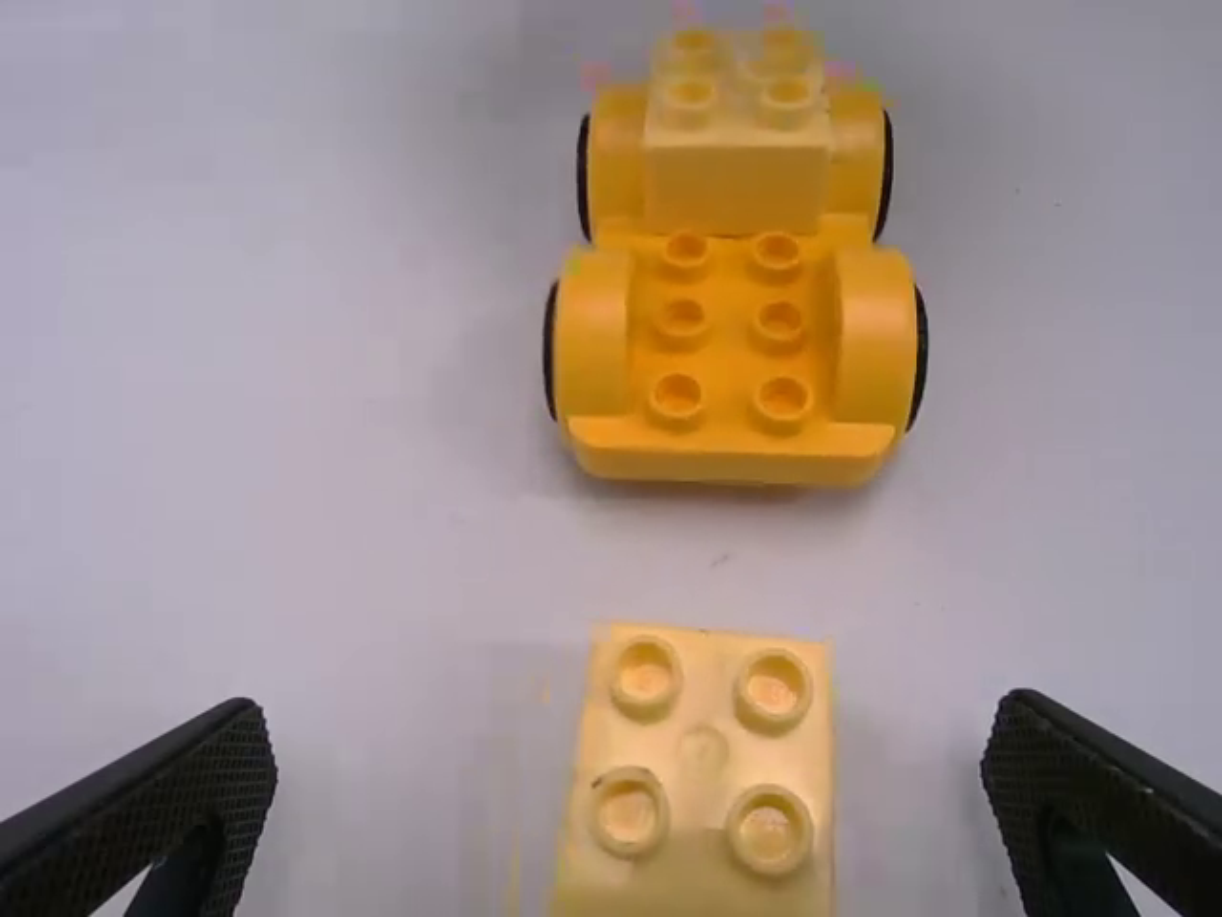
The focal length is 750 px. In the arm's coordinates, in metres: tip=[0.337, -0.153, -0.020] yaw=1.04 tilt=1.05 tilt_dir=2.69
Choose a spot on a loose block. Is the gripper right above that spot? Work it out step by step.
Loose block: at (701, 774)
Where the gripper would land: (631, 736)
Offset right in the picture ~ 0.009 m
Offset up in the picture ~ -0.004 m
Picture right, in the arm's axes = (cos(yaw), sin(yaw)) = (cos(1.04), sin(1.04)) = (0.506, 0.862)
Picture up, in the arm's axes = (-sin(yaw), cos(yaw)) = (-0.862, 0.506)
Move = offset right * picture right + offset up * picture up = 0.009 * (0.506, 0.862) + (-0.004) * (-0.862, 0.506) = (0.008, 0.006) m
Target = tip + move = (0.337, -0.153) + (0.008, 0.006) = (0.345, -0.147) m
Length of the move = sqrt(0.008**2 + 0.006**2) = 0.010 m
Lined up (within 0.02 m)? 0.010 < 0.02, so yes
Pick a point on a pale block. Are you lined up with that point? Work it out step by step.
Pale block: at (734, 161)
Where the gripper would land: (631, 736)
Offset right in the picture ~ 0.021 m
Offset up in the picture ~ 0.090 m
Picture right, in the arm's axes = (cos(yaw), sin(yaw)) = (cos(1.04), sin(1.04)) = (0.506, 0.862)
Picture up, in the arm's axes = (-sin(yaw), cos(yaw)) = (-0.862, 0.506)
Move = offset right * picture right + offset up * picture up = 0.021 * (0.506, 0.862) + 0.090 * (-0.862, 0.506) = (-0.067, 0.064) m
Target = tip + move = (0.337, -0.153) + (-0.067, 0.064) = (0.270, -0.089) m
Length of the move = sqrt((-0.067)**2 + 0.064**2) = 0.093 m
Lined up (within 0.02 m)? 0.093 >= 0.02, so no
